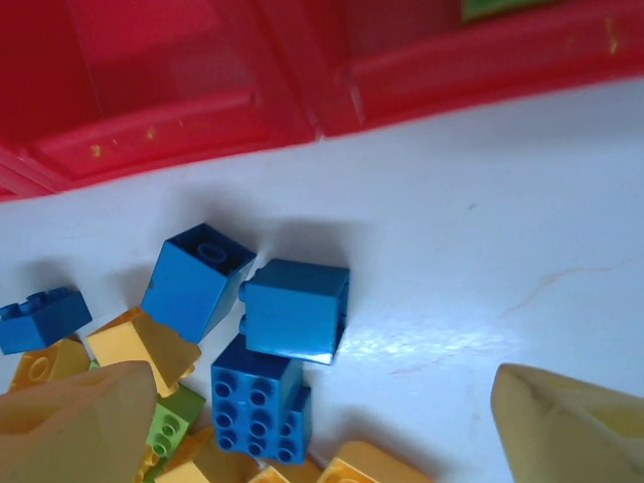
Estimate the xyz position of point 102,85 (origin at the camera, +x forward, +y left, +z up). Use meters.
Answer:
(0.181, 0.101, 0.072)

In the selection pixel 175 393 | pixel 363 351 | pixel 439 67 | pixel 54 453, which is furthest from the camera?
pixel 175 393

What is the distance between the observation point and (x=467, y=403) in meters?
0.187

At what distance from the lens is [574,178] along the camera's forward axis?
0.489 feet

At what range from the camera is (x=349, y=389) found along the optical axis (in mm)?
200

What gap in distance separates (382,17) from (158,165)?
10.4cm

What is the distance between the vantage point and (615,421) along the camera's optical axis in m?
0.071

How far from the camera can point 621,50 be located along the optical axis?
10.8 cm

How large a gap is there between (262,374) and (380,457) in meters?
0.081

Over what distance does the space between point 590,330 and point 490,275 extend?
4.7 centimetres

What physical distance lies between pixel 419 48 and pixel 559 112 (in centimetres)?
7.1

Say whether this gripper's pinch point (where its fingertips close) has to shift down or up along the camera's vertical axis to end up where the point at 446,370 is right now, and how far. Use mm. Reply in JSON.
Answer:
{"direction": "down", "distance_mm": 27}

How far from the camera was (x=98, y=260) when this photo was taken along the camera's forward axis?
216mm

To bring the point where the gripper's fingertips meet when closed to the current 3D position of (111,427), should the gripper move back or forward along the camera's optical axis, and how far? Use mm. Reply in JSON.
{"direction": "back", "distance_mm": 18}

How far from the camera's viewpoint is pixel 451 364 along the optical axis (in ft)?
0.601

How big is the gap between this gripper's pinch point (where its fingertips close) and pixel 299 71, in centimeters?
8.4

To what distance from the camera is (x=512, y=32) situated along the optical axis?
10.3 cm

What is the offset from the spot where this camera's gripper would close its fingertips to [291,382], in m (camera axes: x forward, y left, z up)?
(0.089, 0.015, -0.032)

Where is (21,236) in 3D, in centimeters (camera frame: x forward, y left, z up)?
(22.5, 17.2, 0.3)

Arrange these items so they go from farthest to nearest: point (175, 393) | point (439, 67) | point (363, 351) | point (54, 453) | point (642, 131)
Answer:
point (175, 393), point (363, 351), point (642, 131), point (439, 67), point (54, 453)

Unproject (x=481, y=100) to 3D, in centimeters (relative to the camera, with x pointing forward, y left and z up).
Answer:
(12.3, -5.1, 4.4)

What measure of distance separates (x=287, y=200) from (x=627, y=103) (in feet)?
0.439

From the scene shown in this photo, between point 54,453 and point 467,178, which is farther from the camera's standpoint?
point 467,178

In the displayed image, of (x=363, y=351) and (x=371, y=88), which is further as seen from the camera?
(x=363, y=351)

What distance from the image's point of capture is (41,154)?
0.146 metres

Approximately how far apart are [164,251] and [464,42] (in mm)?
134

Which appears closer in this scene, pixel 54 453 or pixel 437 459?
pixel 54 453
